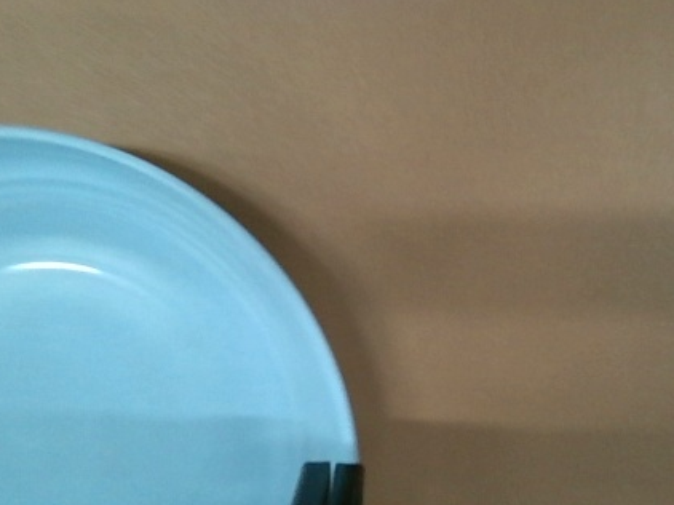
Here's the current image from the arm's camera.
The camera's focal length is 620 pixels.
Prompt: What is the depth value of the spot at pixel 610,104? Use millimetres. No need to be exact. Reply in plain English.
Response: The spot at pixel 610,104 appears at a camera distance of 180 mm.

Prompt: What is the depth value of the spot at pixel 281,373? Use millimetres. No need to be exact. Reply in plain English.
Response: The spot at pixel 281,373 appears at a camera distance of 187 mm.

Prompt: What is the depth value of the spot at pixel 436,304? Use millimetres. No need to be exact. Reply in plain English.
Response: The spot at pixel 436,304 appears at a camera distance of 192 mm.

